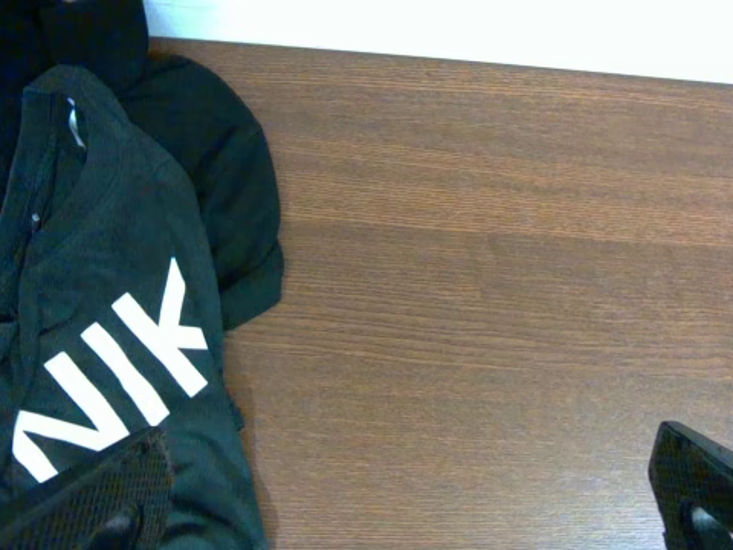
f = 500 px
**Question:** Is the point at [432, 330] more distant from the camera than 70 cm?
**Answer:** No.

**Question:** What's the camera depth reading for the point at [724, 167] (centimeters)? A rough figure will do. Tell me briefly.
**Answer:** Around 39 cm.

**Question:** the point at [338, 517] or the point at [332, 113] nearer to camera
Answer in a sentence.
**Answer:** The point at [338, 517] is the nearer one.

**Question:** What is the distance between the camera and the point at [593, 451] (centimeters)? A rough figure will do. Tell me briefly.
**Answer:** Maybe 35 cm.

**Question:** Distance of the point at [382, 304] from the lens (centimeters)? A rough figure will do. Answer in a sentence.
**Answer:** It's roughly 38 cm from the lens.

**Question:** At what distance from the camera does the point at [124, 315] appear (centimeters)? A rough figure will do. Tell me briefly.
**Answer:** Estimated at 36 cm.

